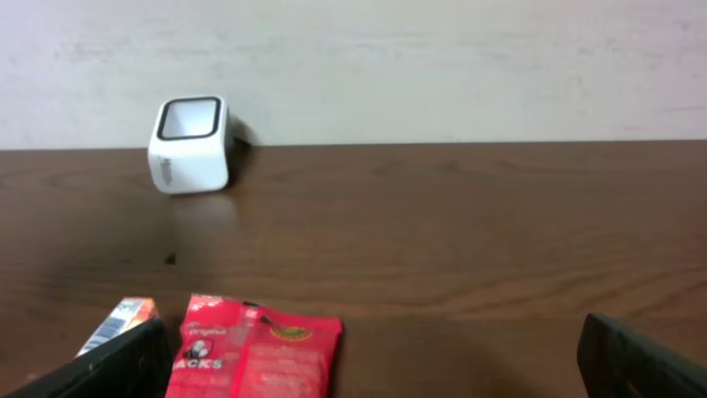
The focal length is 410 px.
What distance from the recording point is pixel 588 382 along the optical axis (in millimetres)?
90

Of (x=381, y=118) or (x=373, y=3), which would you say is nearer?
(x=373, y=3)

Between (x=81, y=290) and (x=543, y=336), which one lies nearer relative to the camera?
(x=543, y=336)

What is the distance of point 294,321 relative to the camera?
0.976 feet

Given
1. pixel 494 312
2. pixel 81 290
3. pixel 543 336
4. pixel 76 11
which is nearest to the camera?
pixel 543 336

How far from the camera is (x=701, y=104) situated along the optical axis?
559 millimetres

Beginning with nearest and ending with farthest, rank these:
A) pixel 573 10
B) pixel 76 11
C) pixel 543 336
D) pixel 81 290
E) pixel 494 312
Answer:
pixel 543 336 < pixel 494 312 < pixel 81 290 < pixel 573 10 < pixel 76 11

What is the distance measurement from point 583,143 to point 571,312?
36.4 cm

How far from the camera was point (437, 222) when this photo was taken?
1.399 ft

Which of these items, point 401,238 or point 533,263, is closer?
point 533,263

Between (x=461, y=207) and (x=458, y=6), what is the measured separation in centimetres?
26.3

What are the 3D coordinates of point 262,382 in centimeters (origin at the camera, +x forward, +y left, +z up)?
(23.4, 5.3, -10.6)

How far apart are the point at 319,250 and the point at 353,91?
0.27 metres

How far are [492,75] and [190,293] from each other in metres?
0.46

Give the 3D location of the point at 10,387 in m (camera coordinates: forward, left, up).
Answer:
(0.280, 0.233, -0.128)

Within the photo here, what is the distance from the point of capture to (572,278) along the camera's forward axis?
13.48 inches

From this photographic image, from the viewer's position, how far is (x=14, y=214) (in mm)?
483

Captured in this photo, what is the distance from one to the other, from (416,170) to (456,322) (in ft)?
0.85

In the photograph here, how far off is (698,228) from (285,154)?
500 millimetres

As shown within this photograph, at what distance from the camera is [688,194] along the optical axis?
0.45 m

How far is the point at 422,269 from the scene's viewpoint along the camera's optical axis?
0.36 metres

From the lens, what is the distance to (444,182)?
0.50 m

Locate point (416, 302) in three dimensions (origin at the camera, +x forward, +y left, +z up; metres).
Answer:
(0.329, -0.051, -0.084)
